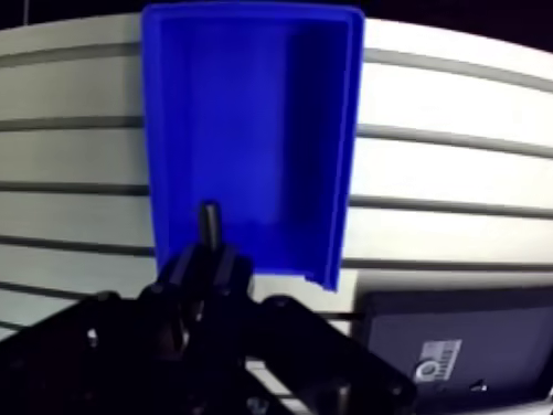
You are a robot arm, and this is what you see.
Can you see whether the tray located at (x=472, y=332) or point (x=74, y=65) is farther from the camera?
the tray located at (x=472, y=332)
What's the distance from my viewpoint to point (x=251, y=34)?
about 24.7 centimeters
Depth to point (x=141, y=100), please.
about 26.7 centimeters
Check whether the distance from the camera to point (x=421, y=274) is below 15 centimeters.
no
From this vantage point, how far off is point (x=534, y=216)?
about 29.6 centimeters
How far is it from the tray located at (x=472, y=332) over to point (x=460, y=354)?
about 2.6 centimeters
